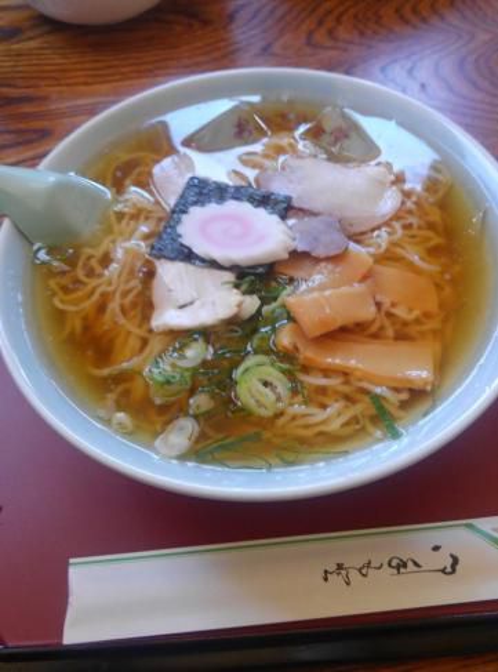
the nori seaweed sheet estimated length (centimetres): 6.2
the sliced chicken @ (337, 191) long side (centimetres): 6.2
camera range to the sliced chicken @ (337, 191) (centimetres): 42.9
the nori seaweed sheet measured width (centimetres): 4.3
